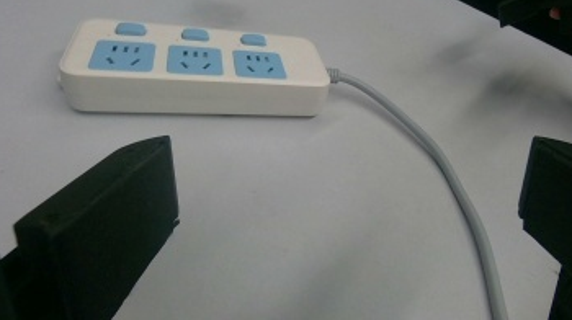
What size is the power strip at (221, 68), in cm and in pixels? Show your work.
True size ≈ 16.6 cm
Opposite edges: (59, 65), (325, 70)
Size in the image = √((325 - 59)² + (70 - 65)²) = 266 px
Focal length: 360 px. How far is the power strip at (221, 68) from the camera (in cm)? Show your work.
Distance = focal length · true size / size in the image = 360 · 16.6 / 266 = 22.5 cm
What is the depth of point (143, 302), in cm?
15.3
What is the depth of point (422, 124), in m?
0.298
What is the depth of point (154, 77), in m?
0.211
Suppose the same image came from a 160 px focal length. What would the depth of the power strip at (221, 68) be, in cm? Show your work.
Distance = focal length · true size / size in the image = 160 · 16.6 / 266 = 10.0 cm
